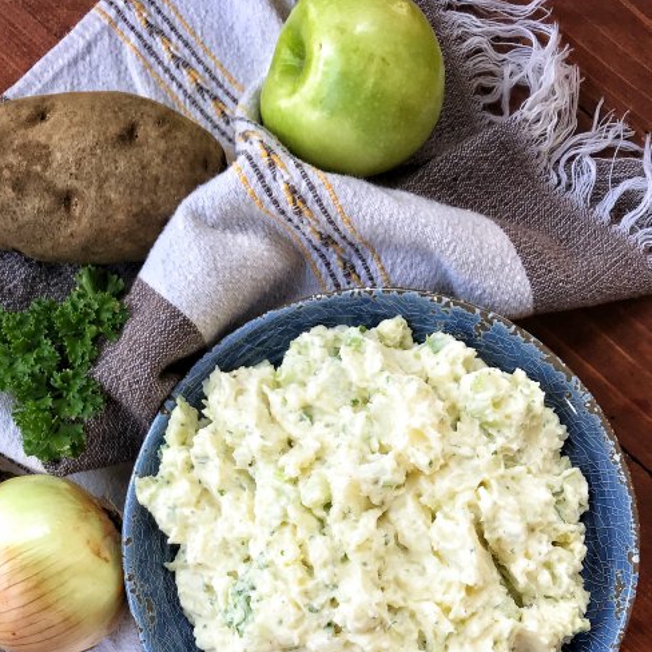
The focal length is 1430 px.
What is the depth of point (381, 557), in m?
0.567
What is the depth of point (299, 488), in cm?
57.3
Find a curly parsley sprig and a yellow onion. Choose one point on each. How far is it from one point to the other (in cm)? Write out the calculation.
Curly parsley sprig: pixel (48, 360), depth ≈ 62.2 cm
Yellow onion: pixel (30, 569), depth ≈ 60.2 cm
Offset across the image ≈ 8.8 cm
Depth offset = 62.2 - 60.2 = 2.0 cm
Distance = √(offset across the image² + depth offset²) = √(8.8² + 2.0²) = 9.0 cm
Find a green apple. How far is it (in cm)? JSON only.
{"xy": [354, 78], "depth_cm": 60.2}
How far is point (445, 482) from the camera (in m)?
0.571
